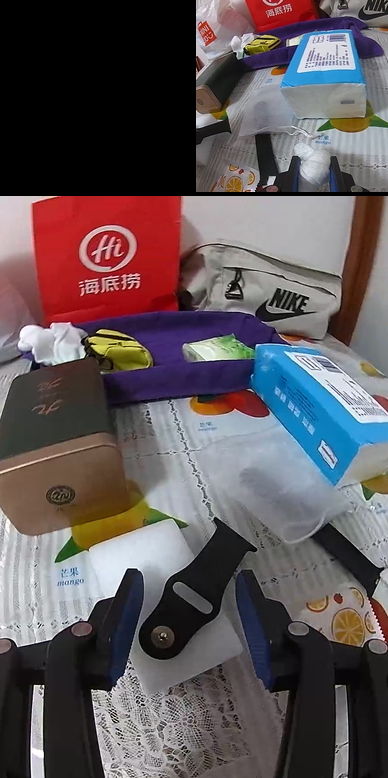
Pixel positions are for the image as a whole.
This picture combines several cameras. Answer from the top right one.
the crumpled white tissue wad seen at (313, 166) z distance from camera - 9 centimetres
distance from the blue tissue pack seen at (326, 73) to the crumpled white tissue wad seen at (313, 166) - 10 centimetres
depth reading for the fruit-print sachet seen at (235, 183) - 15 centimetres
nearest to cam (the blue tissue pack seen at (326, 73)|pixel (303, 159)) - Pixel (303, 159)
